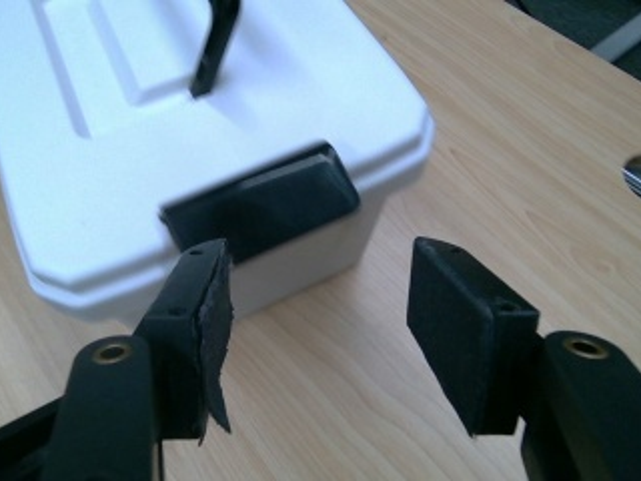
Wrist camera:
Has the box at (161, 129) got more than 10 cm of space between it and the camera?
Yes.
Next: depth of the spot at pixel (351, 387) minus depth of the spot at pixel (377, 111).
8.3 cm.
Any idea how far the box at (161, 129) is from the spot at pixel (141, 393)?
14.6 cm.
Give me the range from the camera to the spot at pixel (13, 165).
16.7 cm.
